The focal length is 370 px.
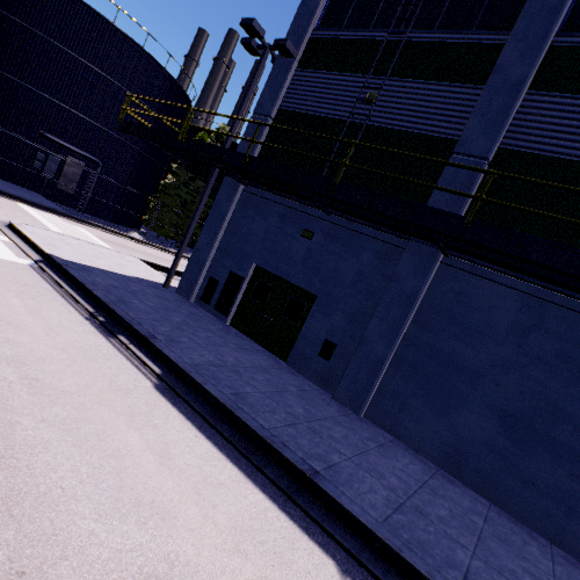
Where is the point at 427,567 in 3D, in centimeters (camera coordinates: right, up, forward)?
(186, -376, 466)

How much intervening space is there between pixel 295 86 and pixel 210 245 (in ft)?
21.4

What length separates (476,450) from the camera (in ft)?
27.0

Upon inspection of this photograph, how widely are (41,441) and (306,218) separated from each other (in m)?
9.58

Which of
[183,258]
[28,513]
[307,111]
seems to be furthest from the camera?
[183,258]

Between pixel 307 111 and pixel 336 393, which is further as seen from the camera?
pixel 307 111

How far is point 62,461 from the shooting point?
4375 mm

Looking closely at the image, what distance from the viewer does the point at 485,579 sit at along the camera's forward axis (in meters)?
4.97

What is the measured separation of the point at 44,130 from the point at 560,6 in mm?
28091

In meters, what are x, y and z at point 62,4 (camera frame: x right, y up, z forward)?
(-13.68, 17.19, 24.71)

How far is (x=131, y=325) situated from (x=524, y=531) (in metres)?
9.79

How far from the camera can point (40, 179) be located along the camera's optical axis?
26.4 m

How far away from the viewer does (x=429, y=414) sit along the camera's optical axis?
29.4 ft

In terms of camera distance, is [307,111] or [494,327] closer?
[494,327]

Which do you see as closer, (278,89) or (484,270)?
(484,270)

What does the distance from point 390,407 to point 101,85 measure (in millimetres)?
28494

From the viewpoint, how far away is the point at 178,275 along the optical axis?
69.1 ft

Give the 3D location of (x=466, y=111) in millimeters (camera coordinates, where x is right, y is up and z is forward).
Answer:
(4829, 4791, 10122)

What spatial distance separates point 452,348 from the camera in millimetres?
9004

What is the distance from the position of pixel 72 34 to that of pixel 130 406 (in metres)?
28.3

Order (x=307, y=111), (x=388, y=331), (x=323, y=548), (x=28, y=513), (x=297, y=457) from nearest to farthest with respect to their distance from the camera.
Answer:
1. (x=28, y=513)
2. (x=323, y=548)
3. (x=297, y=457)
4. (x=388, y=331)
5. (x=307, y=111)

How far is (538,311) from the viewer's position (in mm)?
8143

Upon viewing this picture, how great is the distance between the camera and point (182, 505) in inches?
175
